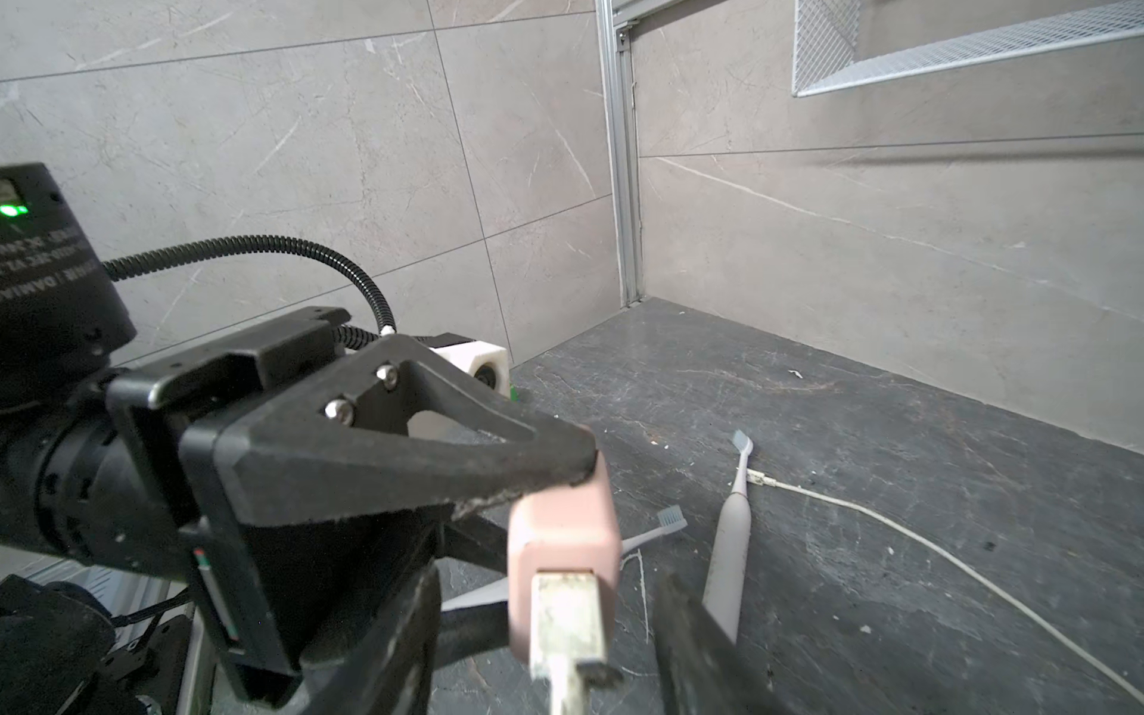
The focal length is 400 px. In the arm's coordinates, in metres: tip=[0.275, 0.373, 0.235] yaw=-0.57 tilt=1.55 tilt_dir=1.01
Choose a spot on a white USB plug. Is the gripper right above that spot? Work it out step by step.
White USB plug: pixel (566, 614)
Spot straight below the gripper: (553, 586)
Offset right in the image ≈ 0.004 m
Offset up in the image ≈ -0.010 m
Image right, in the arm's axes = (cos(yaw), sin(yaw)) = (cos(-0.57), sin(-0.57)) = (0.842, -0.540)
Image up, in the arm's axes = (-sin(yaw), cos(yaw)) = (0.540, 0.842)
Move = offset right × image right + offset up × image up = 0.004 × (0.842, -0.540) + (-0.010) × (0.540, 0.842) = (-0.002, -0.011) m
New position = tip + move = (0.275, 0.373) + (-0.002, -0.011) = (0.273, 0.362) m
Length of the move = √((-0.002)² + (-0.011)²) = 0.011 m
Lined up (within 0.02 m)? 0.011 < 0.02, so yes
